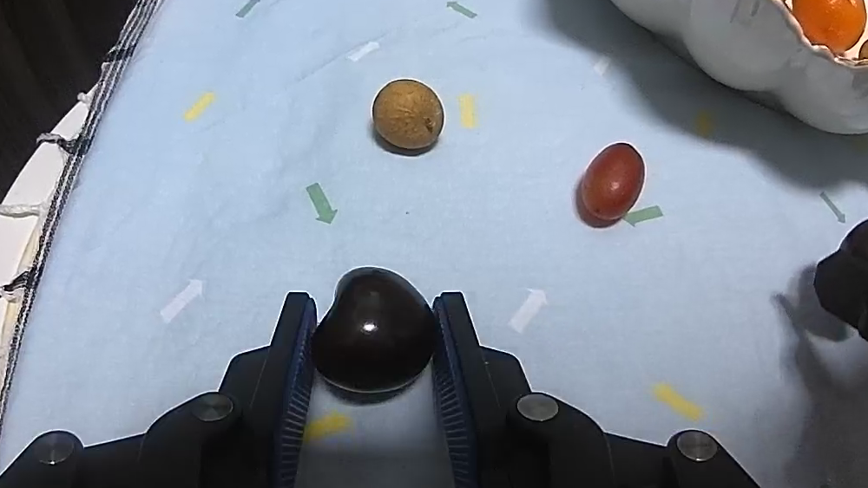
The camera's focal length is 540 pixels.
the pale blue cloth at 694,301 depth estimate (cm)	13.4
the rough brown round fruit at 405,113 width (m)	0.022
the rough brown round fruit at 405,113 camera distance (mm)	164
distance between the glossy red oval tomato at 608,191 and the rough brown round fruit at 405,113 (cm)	6.6
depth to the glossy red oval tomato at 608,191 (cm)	14.8
